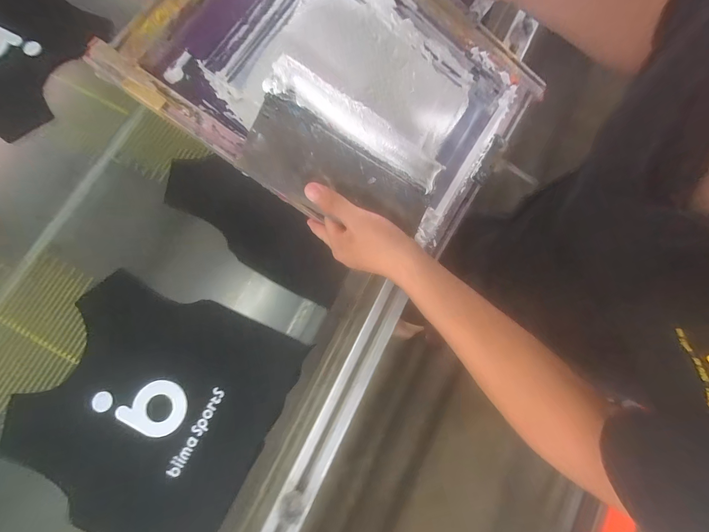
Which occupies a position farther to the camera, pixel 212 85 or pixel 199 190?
pixel 199 190

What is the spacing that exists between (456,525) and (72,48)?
1929 millimetres

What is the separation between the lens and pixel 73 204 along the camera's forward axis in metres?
0.599

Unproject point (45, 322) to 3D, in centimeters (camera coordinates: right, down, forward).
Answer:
(-56.3, 10.2, 56.3)

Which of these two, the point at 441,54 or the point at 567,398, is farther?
the point at 441,54

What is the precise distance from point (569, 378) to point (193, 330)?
0.646m

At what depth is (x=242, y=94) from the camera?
0.409 m

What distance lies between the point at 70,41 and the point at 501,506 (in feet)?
6.477

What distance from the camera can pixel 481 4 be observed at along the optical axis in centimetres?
45.4

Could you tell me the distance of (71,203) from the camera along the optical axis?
0.598 metres

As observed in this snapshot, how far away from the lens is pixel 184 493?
1.882 feet

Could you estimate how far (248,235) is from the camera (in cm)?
60.6

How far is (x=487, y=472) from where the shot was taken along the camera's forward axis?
1268mm

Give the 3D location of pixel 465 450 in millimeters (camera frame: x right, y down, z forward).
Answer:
(471, 783, 1315)

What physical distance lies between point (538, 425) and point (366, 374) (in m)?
0.320

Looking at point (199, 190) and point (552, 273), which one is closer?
point (552, 273)

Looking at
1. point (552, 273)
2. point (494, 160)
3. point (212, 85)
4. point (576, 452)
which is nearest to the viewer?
point (576, 452)

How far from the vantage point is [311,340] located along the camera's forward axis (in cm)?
57.3

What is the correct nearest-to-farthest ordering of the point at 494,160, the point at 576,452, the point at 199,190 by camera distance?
the point at 576,452 → the point at 494,160 → the point at 199,190

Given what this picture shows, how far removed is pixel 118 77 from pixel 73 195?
0.375 m

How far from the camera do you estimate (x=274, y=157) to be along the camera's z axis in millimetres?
318

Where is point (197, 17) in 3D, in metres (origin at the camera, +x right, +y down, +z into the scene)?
(-0.199, -0.315, 0.391)

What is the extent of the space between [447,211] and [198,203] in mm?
457
